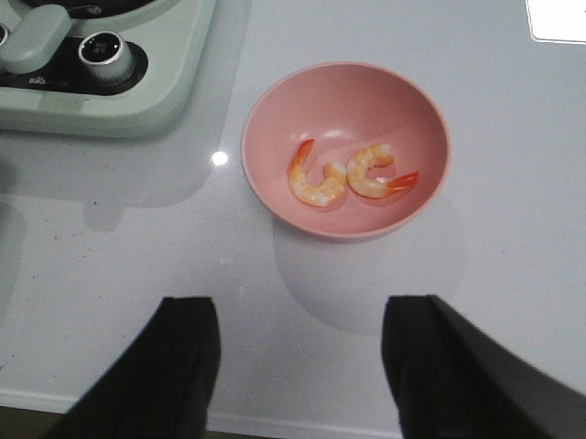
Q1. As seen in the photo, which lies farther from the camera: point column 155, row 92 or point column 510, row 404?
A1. Point column 155, row 92.

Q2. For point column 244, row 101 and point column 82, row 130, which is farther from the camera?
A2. Point column 244, row 101.

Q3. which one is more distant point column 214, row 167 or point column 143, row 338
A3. Point column 214, row 167.

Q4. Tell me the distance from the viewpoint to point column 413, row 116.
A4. ~12.6 inches.

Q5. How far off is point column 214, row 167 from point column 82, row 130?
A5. ~3.9 inches.

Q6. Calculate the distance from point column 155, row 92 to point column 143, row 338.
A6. ~10.1 inches.

